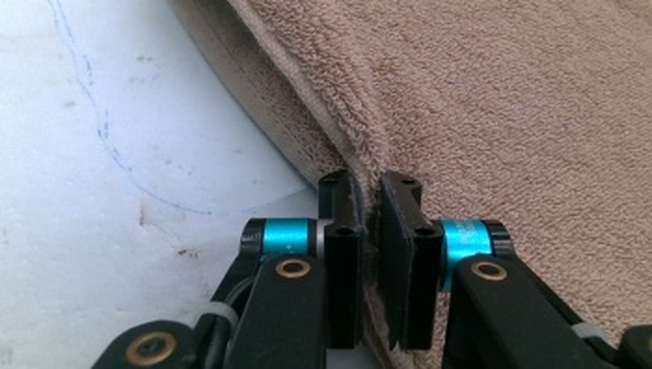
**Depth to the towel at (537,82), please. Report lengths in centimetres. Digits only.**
14.6

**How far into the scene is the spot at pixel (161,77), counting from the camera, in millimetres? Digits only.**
122

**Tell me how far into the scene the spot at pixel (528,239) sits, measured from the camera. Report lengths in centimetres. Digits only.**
10.2

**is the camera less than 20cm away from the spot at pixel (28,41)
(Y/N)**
Y

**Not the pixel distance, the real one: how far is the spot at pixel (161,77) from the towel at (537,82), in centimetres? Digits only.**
12.9

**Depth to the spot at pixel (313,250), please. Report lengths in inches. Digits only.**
2.9

